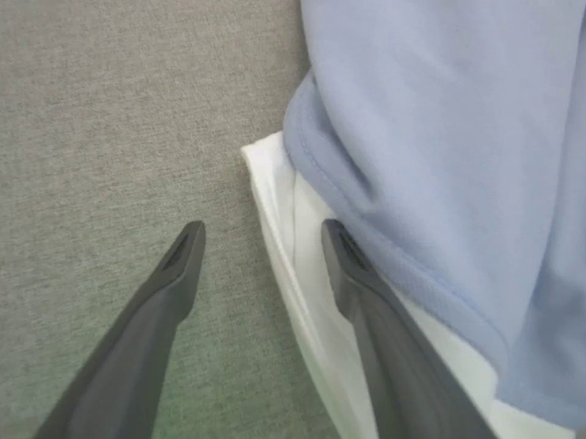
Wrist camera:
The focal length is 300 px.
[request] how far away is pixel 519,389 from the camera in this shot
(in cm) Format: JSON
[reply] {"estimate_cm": 11.9}
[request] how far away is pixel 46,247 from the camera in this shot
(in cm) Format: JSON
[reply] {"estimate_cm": 10.0}
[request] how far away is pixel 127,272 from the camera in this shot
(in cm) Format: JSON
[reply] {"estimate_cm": 10.5}
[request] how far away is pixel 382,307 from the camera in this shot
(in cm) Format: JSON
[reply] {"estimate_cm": 7.6}
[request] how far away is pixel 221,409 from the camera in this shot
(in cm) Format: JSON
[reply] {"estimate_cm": 10.0}
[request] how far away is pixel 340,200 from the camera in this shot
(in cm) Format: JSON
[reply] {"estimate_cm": 11.1}
